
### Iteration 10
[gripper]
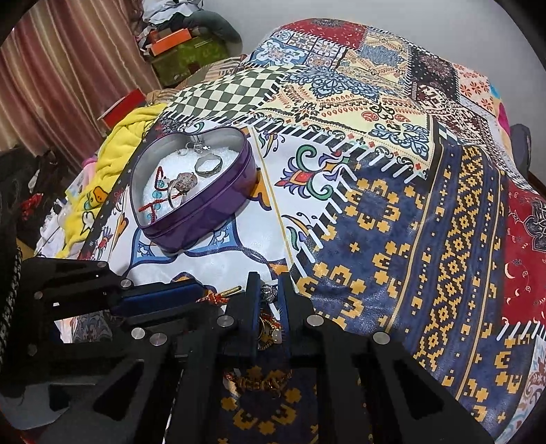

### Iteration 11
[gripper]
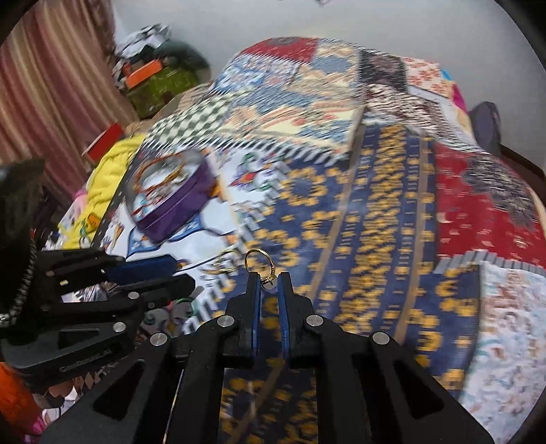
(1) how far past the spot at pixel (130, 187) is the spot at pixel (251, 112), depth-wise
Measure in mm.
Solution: 52 millimetres.
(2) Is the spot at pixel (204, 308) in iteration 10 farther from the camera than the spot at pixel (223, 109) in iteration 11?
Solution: Nope.
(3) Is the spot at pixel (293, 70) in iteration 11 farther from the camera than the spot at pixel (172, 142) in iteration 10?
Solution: Yep.
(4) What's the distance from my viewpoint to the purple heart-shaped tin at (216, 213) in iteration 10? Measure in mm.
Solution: 135 millimetres.
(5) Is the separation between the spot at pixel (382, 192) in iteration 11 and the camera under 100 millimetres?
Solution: Nope.
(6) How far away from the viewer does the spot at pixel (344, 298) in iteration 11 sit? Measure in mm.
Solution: 128 millimetres.
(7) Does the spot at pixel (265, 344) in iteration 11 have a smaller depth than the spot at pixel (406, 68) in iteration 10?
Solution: Yep.
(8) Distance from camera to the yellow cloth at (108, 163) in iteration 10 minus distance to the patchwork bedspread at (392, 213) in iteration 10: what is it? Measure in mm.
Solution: 227 millimetres.
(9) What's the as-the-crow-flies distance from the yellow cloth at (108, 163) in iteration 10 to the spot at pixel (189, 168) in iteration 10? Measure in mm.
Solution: 375 millimetres.
